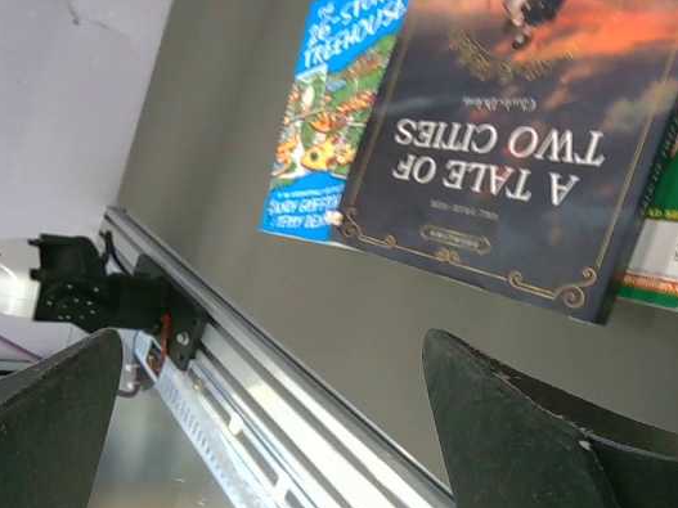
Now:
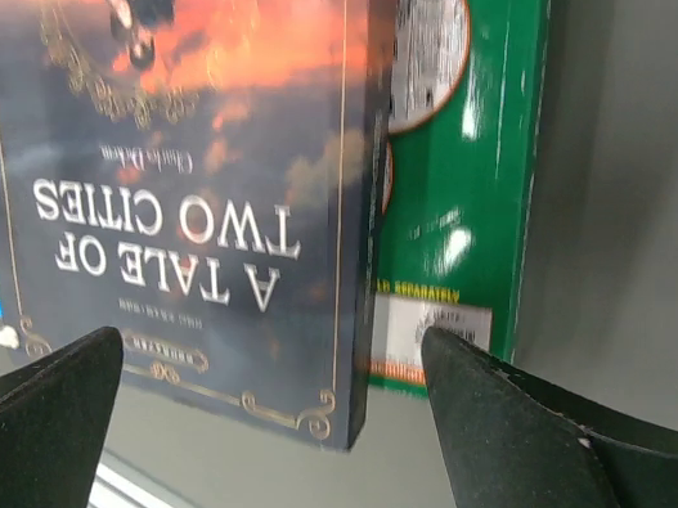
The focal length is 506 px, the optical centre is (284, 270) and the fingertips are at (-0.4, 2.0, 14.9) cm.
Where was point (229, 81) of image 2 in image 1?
[584, 53]
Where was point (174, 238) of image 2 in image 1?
[499, 155]
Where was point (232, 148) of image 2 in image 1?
[570, 94]
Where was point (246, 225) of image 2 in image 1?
[563, 144]
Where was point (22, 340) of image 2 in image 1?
[344, 222]
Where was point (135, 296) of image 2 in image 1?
[448, 197]
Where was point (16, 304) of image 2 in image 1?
[351, 198]
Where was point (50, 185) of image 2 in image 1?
[412, 123]
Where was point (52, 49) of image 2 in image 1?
[453, 41]
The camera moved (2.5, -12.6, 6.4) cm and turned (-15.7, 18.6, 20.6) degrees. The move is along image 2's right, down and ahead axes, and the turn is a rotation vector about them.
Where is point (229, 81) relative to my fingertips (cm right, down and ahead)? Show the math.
Match in image 1: (584, 53)
Lens distortion: small
With the camera's turn undone = (584, 53) rotated by (15.7, -18.6, -20.6) degrees = (306, -175)
Shift in y = -175 - 81 = -256 px
Pixels from centre = -175 - 270 = -445 px
Depth = (focal length * move down - pixels from centre * move ahead) / shift = (506 * (-12.6) - (-445) * 6.4) / (-256) = (-6375.6 - (-2848)) / (-256) = -3527.6 / (-256) = 13.8 cm
Right of the camera = (x - centre x) * depth / focal length = (229 - 284) * 13.8 / 506 = -1.5 cm
Down from the camera = (y - centre y) * depth / focal length = (81 - 270) * 13.8 / 506 = -5.2 cm
Offset = (right, down, depth) - fingertips = (-1.5, -5.2, 13.8) - (-0.4, 2.0, 14.9) = (-1.1, -7.2, -1.1) cm
Would closing now pinch that exact spot? no
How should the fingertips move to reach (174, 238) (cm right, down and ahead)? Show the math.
Match in image 1: (499, 155)
Lens distortion: small
With the camera's turn undone = (499, 155) rotated by (15.7, -18.6, -20.6) degrees = (259, -34)
Shift in y = -34 - 238 = -272 px
Pixels from centre = -34 - 270 = -304 px
Depth = (focal length * move down - pixels from centre * move ahead) / shift = (506 * (-12.6) - (-304) * 6.4) / (-272) = (-6375.6 - (-1945.6)) / (-272) = -4430 / (-272) = 16.3 cm
Right of the camera = (x - centre x) * depth / focal length = (174 - 284) * 16.3 / 506 = -3.5 cm
Down from the camera = (y - centre y) * depth / focal length = (238 - 270) * 16.3 / 506 = -1.0 cm
Offset = (right, down, depth) - fingertips = (-3.5, -1.0, 16.3) - (-0.4, 2.0, 14.9) = (-3.1, -3.0, 1.4) cm
Would closing now pinch that exact spot? no
